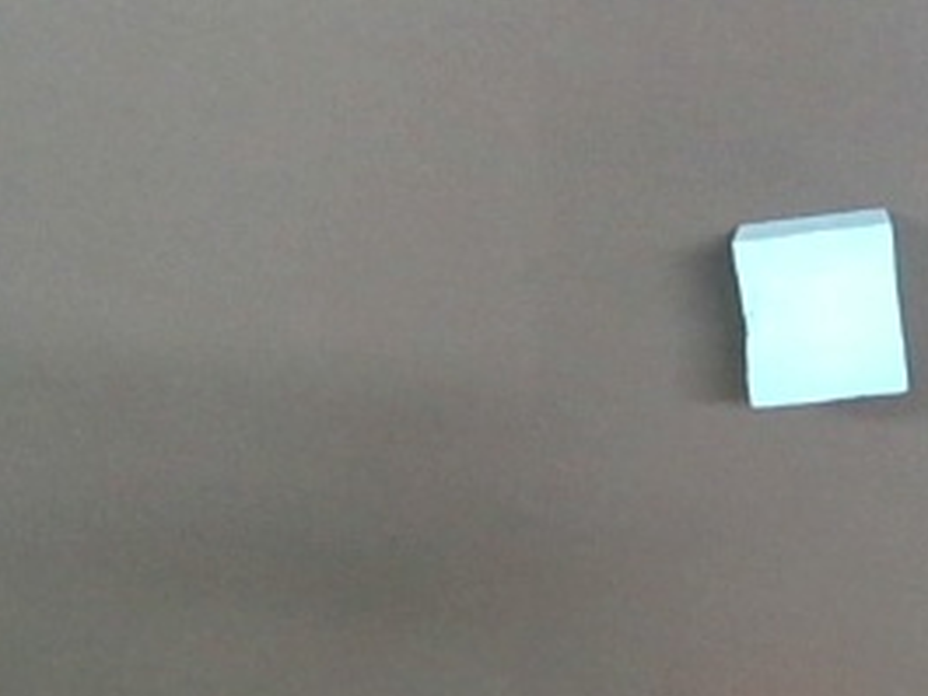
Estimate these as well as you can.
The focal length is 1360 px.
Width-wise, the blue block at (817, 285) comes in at 0.053 m.
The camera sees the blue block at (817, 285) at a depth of 0.481 m.
